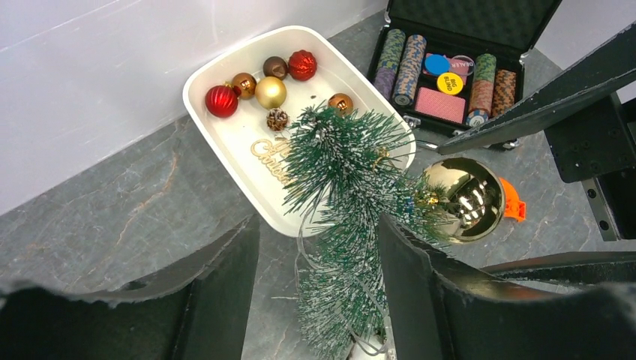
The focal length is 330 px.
Given the location of the pine cone at <277, 116>, what camera-frame translation (left/right, up/down, forward/back) would bring the brown ball at <274, 67> to it? I need it in m. Use signs: + is right and up and forward. -> [0.009, -0.099, -0.032]
Would the gold bauble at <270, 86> be too wide to fit between fingers spread 0.03 metres apart? Reply YES or NO. -> YES
